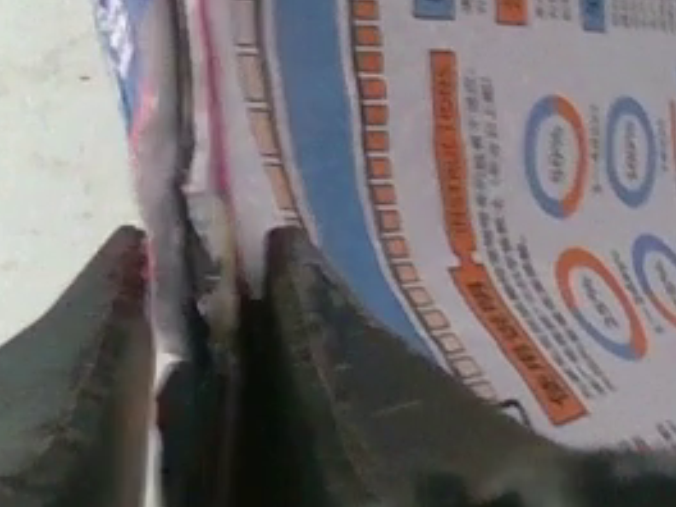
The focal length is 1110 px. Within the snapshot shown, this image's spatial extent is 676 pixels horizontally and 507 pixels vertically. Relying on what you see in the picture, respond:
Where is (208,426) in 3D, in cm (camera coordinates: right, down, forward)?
(-1.5, 1.9, 12.5)

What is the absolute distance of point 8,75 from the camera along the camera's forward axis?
41.8 centimetres

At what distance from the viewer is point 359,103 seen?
0.177 meters

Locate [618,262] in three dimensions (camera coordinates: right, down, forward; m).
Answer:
(0.055, 0.001, 0.229)

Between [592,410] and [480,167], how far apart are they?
0.150 feet

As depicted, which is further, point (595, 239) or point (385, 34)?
point (595, 239)

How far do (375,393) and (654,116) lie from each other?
18.1 centimetres

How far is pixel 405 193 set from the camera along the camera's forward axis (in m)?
0.183

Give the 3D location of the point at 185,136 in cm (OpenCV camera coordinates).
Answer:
(-1.8, -1.4, 13.1)

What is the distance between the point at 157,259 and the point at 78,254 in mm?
295

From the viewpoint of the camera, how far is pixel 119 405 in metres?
0.096

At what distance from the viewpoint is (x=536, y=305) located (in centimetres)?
20.3

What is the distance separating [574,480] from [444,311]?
0.149m

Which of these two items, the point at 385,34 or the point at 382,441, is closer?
the point at 382,441

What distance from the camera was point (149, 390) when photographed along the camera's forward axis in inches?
4.60

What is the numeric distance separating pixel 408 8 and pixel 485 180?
34 millimetres

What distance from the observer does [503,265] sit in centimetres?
20.0

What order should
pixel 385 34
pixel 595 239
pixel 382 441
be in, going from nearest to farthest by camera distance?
pixel 382 441 < pixel 385 34 < pixel 595 239

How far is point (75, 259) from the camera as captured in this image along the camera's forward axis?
41.3 centimetres

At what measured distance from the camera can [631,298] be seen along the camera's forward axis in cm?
22.9

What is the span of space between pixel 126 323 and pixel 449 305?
85 millimetres

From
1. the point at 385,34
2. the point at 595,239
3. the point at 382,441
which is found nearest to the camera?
the point at 382,441
